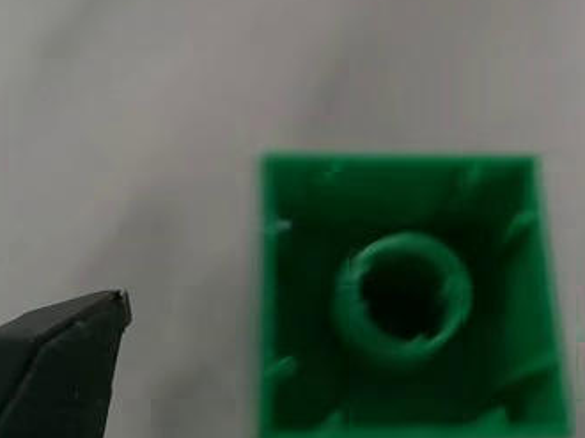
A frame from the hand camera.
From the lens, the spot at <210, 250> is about 11.3 cm away.
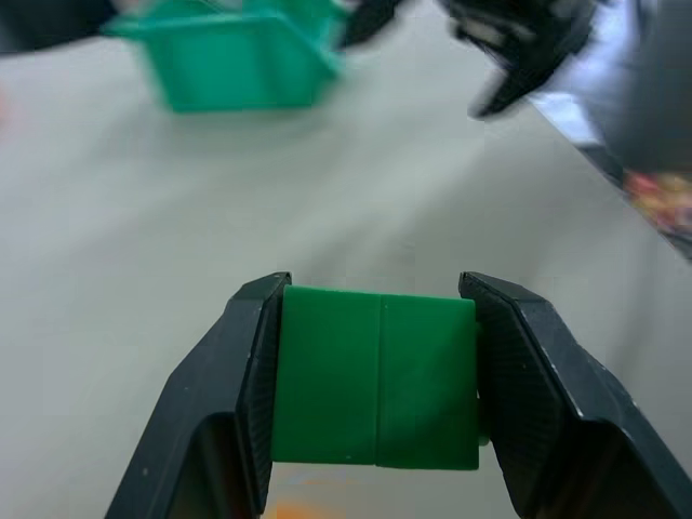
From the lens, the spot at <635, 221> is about 23.7 cm away.
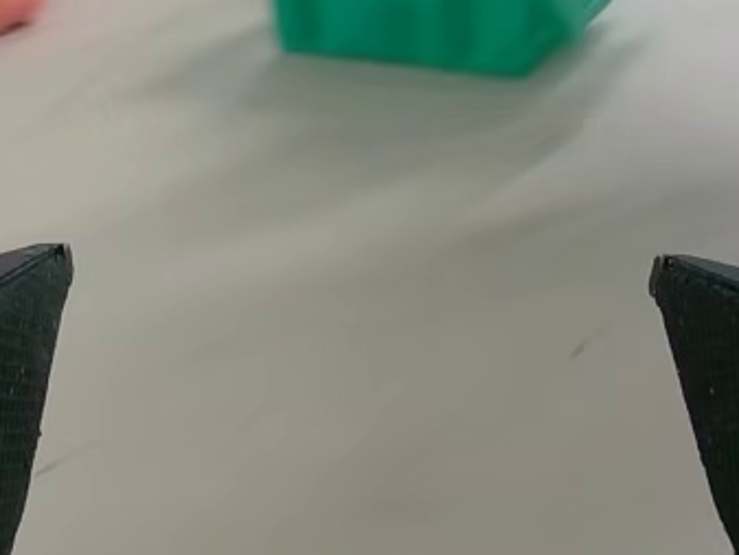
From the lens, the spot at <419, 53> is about 45.9 cm away.
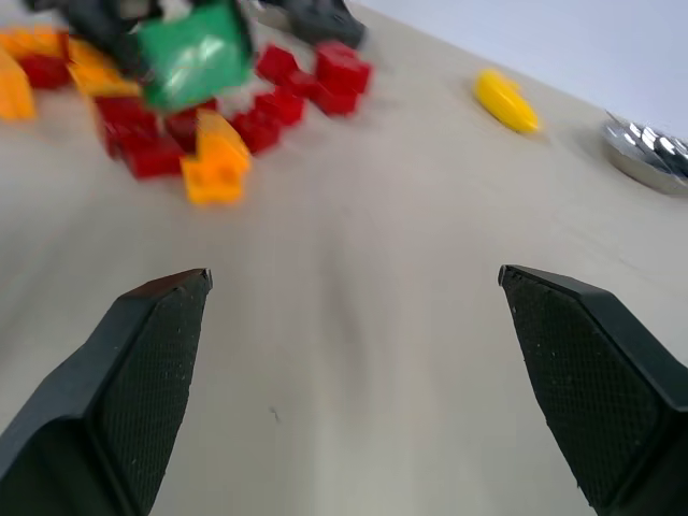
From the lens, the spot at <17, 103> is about 26.9 cm away.
